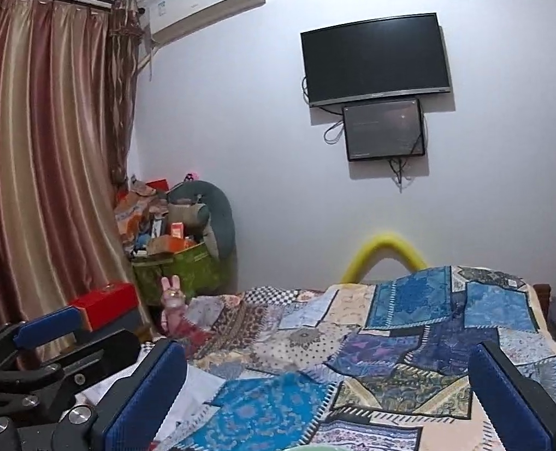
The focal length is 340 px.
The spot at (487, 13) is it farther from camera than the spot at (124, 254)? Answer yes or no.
No.
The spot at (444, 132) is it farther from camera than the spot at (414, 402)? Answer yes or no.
Yes.
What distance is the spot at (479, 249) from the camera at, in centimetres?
152 cm.
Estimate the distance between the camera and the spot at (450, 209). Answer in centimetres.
155 cm.
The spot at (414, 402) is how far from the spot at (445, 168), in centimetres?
137 cm.
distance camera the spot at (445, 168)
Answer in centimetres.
153 cm.
